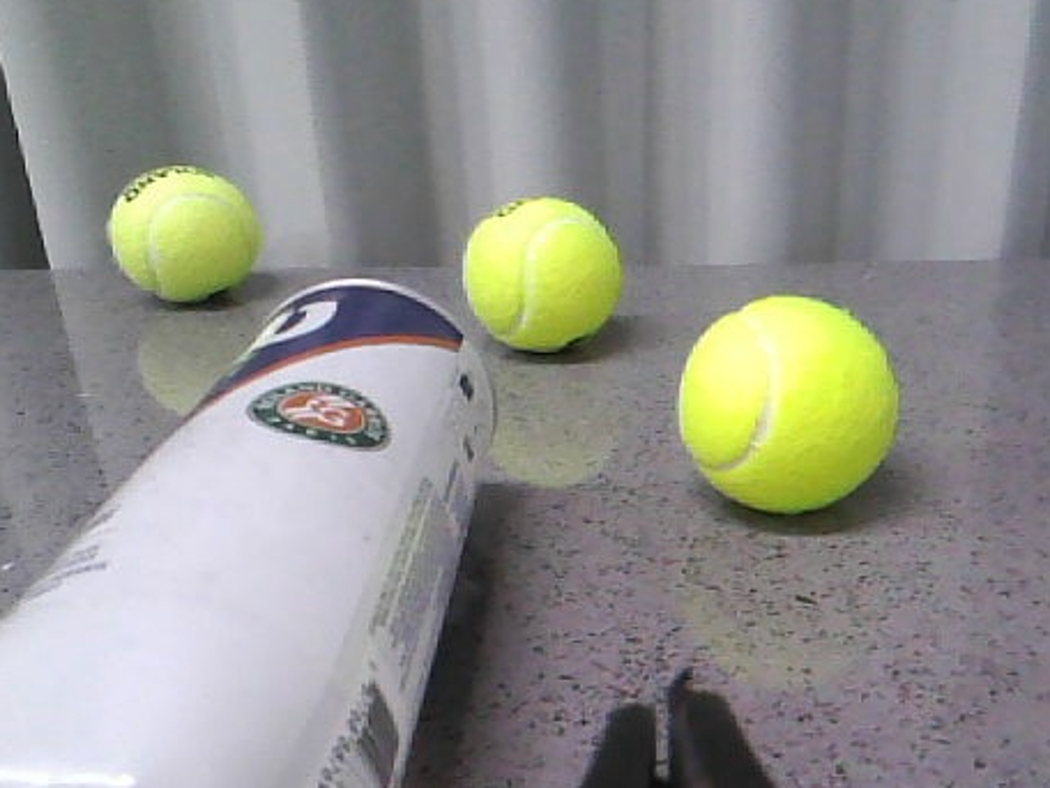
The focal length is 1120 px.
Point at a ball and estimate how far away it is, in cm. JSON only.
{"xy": [790, 395], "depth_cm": 31.5}
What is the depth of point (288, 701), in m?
0.16
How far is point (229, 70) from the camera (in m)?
0.59
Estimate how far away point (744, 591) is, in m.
0.30
